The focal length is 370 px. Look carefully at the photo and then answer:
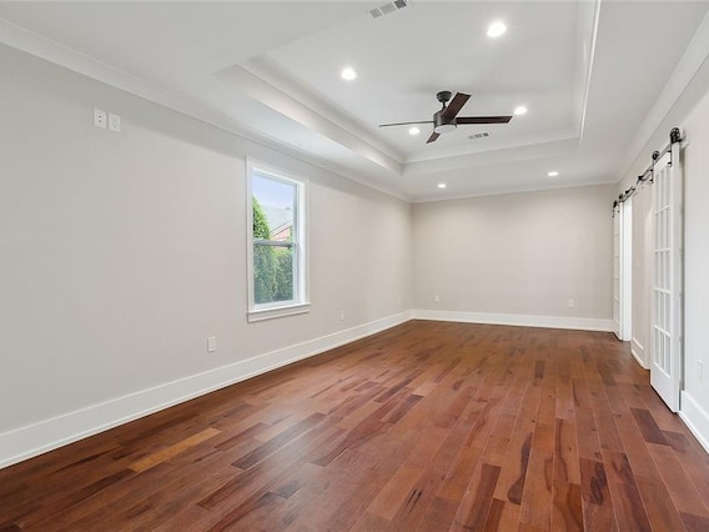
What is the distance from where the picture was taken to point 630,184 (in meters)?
4.74

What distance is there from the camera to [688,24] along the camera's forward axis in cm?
204

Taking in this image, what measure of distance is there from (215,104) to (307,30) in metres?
1.29

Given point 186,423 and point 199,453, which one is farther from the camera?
point 186,423

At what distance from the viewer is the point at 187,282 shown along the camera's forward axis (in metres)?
3.17

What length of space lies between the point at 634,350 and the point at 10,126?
6139 mm

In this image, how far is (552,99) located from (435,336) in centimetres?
360

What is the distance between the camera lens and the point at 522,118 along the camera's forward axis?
4.08 metres

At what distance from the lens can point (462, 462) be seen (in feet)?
6.88

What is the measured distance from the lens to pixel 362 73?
3.12m

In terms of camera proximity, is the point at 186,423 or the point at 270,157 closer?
the point at 186,423

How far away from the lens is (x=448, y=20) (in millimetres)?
2422

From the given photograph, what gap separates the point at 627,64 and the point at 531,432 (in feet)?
8.45

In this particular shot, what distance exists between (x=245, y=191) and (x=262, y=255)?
0.75 metres

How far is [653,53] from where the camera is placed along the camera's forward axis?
7.62 ft

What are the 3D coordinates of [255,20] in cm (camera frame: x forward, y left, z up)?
(207, 56, 139)

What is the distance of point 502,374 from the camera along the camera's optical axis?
378 cm

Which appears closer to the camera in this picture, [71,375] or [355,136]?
[71,375]

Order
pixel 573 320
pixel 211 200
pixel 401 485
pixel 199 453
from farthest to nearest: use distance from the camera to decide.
pixel 573 320
pixel 211 200
pixel 199 453
pixel 401 485

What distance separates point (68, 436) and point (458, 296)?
626cm

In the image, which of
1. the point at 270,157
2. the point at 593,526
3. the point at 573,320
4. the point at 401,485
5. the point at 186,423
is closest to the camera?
the point at 593,526

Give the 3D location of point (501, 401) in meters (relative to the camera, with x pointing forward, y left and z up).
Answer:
(3.02, -1.22, -1.13)

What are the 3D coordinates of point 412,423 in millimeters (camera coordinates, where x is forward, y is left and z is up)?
(2625, -418, -1137)
